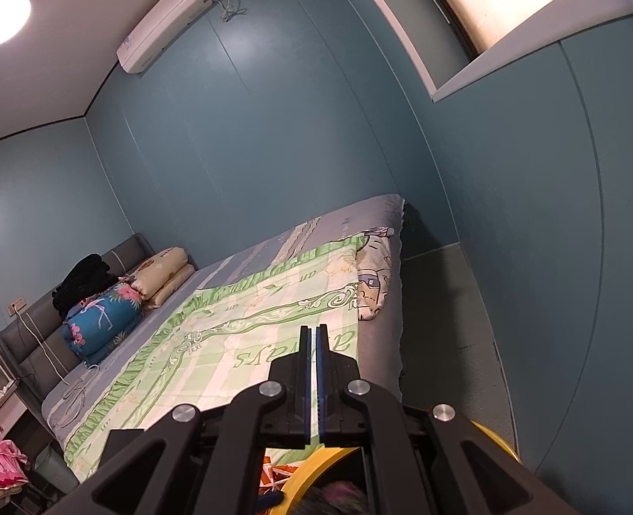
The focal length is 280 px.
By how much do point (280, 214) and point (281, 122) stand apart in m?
0.628

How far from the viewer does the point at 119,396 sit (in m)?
0.786

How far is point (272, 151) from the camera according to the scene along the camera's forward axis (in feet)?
5.574

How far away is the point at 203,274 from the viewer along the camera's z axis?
2.042 meters

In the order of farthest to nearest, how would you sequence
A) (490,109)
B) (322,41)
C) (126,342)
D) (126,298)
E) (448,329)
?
(126,298)
(126,342)
(322,41)
(448,329)
(490,109)

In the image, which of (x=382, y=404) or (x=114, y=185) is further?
(x=114, y=185)

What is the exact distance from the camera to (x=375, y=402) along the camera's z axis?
0.076m

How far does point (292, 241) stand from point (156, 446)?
4.980ft

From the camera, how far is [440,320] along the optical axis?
1129 mm

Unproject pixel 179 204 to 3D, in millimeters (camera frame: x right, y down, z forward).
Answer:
(-1151, -451, 2099)

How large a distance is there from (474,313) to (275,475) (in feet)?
3.441

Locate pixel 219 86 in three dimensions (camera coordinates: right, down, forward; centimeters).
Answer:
(-66.0, -118.2, 155.9)

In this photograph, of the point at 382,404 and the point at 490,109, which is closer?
the point at 382,404

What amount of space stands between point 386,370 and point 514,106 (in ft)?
1.772

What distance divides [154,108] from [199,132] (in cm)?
56.3

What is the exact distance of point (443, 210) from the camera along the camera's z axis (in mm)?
1557

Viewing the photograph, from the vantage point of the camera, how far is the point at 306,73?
1.399 metres

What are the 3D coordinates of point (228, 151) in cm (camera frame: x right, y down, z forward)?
(-61.1, -74.3, 177.4)

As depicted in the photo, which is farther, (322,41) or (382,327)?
(322,41)

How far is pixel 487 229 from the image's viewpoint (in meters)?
0.635

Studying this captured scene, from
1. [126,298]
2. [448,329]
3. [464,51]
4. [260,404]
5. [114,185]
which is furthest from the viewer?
[114,185]

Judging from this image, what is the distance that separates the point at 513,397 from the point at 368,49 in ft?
5.751

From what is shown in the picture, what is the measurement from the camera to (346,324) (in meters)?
0.616
